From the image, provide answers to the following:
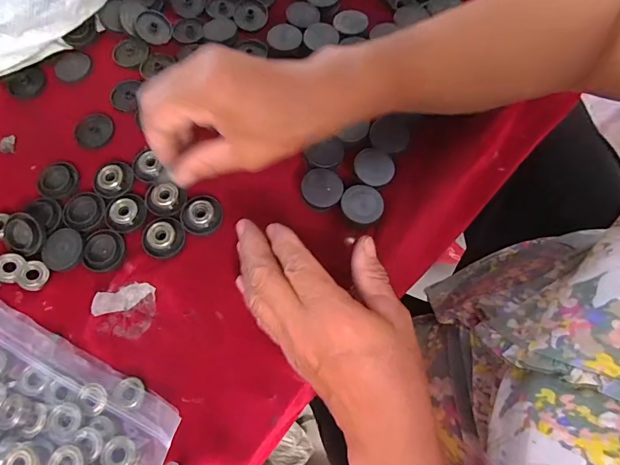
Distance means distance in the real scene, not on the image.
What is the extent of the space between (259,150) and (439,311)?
10.05 inches

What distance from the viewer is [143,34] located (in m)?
0.362

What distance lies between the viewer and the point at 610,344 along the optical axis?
0.718 ft

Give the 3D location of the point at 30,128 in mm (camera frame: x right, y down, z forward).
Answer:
(-252, -94, 334)

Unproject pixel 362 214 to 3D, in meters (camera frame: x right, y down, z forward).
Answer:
(0.041, -0.014, 0.305)

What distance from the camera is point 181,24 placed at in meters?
0.371

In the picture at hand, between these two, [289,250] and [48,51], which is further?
[48,51]

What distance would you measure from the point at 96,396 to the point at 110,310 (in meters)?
0.058

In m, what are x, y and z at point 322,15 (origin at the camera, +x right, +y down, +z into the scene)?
(0.011, -0.208, 0.372)

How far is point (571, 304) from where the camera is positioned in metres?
0.254

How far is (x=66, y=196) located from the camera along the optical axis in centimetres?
30.7

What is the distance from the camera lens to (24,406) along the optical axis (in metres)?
0.246

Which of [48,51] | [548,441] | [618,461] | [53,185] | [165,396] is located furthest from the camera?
[48,51]

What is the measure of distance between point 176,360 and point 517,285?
29.0 centimetres

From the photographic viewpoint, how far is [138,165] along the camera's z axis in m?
0.317

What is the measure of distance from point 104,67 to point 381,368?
355 millimetres

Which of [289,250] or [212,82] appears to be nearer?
[212,82]

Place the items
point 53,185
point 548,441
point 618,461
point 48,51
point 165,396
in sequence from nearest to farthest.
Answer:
point 618,461 → point 548,441 → point 165,396 → point 53,185 → point 48,51

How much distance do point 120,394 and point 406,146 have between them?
284 millimetres

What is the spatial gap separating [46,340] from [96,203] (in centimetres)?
10.9

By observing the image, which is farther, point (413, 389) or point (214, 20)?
point (214, 20)

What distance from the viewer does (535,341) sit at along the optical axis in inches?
10.12

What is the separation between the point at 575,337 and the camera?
0.769 feet
